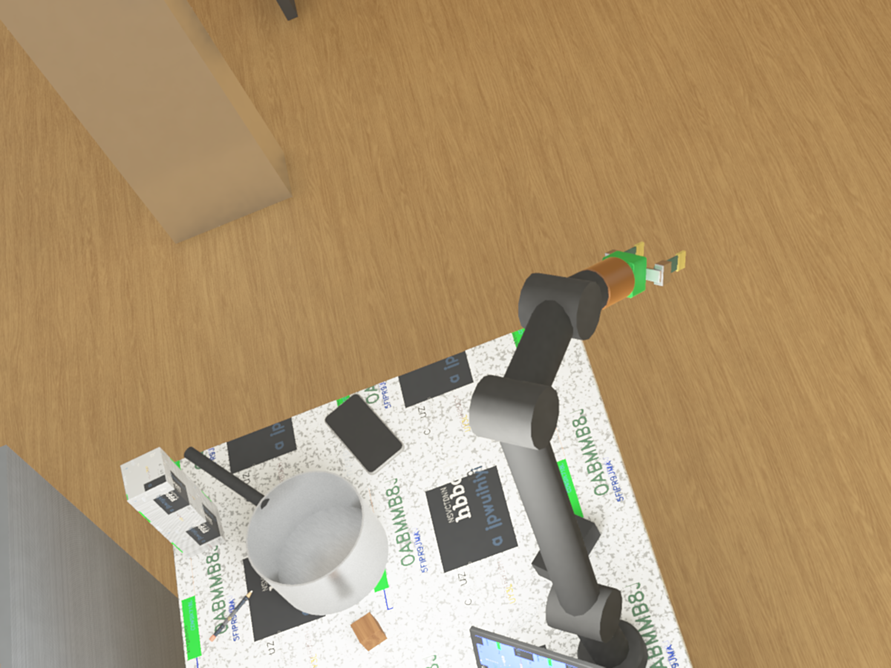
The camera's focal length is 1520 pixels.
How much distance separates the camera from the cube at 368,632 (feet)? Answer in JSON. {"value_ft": 8}
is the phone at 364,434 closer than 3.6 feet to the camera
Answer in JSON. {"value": false}
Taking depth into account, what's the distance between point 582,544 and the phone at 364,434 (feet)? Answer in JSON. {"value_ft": 2}
